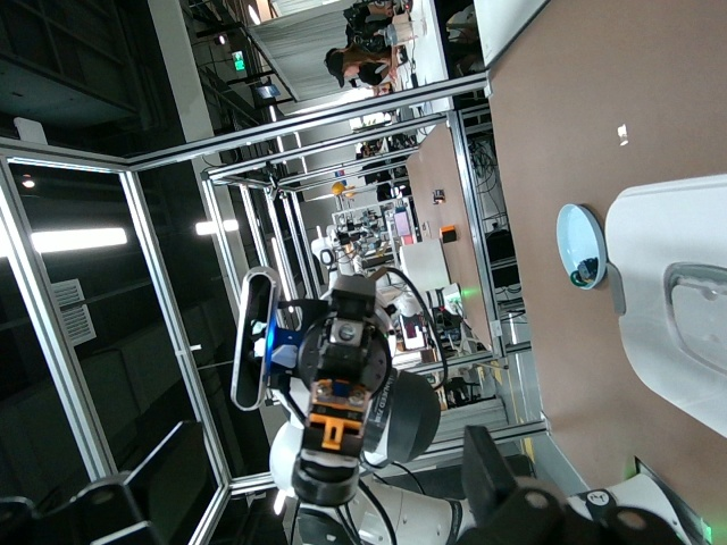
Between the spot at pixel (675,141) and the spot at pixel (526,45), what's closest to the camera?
The nearer one is the spot at pixel (675,141).
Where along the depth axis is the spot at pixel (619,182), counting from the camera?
The spot at pixel (619,182) sits about 75.6 cm away.
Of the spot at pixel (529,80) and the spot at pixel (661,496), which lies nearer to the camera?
The spot at pixel (661,496) is closer.
